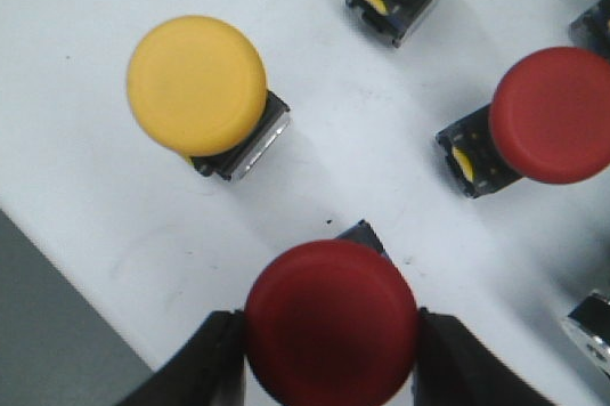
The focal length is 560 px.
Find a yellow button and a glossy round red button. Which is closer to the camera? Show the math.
Yellow button: pixel (197, 82), depth ≈ 15.3 cm
Glossy round red button: pixel (332, 309), depth ≈ 11.9 cm
Comparison: 11.9 < 15.3
Answer: glossy round red button
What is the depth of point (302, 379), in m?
0.120
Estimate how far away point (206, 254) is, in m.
0.228
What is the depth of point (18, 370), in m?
0.958
